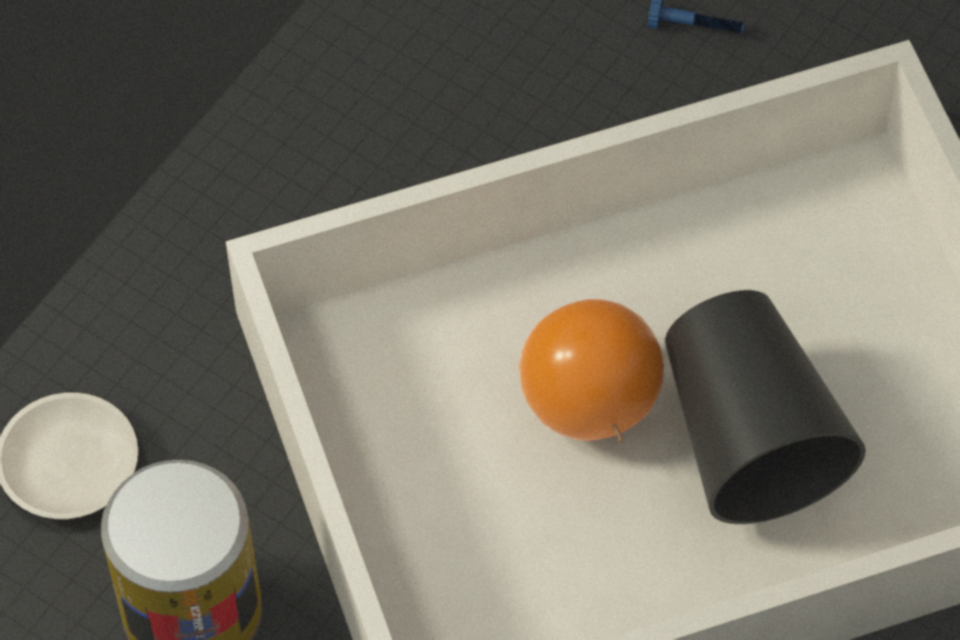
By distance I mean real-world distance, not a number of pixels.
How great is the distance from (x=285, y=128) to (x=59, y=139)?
0.524 m

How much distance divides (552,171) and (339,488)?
21.0cm

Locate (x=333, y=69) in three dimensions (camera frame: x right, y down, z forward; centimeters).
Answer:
(-8.6, -14.7, 188.7)

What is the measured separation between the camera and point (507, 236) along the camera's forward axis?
5.948 ft

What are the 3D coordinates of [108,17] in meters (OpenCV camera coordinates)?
(-0.268, -0.218, 2.320)

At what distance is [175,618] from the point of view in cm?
162.8

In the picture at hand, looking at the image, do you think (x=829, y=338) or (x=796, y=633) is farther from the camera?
(x=829, y=338)

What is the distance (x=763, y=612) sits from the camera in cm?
162.9

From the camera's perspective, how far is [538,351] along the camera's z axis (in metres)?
1.712

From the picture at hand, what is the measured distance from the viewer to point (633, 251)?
71.60 inches

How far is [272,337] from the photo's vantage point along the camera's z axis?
5.609ft

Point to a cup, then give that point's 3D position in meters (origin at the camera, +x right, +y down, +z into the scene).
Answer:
(757, 411), at (0.144, 0.048, 1.670)

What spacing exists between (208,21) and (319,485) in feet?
2.864

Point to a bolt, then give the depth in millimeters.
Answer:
[690, 18], 1887 millimeters

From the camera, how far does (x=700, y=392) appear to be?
169.6 cm

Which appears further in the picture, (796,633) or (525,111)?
(525,111)

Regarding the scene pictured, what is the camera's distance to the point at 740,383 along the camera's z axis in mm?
1682

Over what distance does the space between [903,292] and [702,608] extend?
269mm
